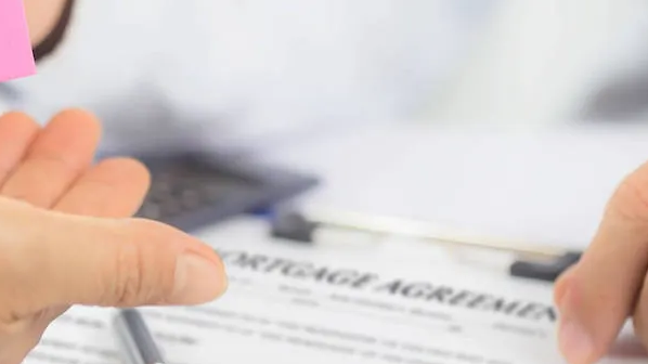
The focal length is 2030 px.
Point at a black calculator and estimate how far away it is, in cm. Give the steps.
Pixel: (214, 191)
Edges: (145, 193), (318, 183)
Size in the image = sqrt((318 - 145)^2 + (193 - 183)^2) = 173 px
Physical size: about 6.9 cm
Distance = focal length * physical size / size in the image = 2030 * 6.9 / 173 = 81.0 cm
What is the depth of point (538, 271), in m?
0.73
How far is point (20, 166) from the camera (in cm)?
66.5
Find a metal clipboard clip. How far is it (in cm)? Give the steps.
Pixel: (429, 233)
Edges: (274, 218), (575, 263)
Size in the image = sqrt((575 - 274)^2 + (263 - 218)^2) = 304 px
Physical size: about 11.5 cm
Distance = focal length * physical size / size in the image = 2030 * 11.5 / 304 = 76.8 cm
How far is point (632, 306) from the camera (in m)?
0.66
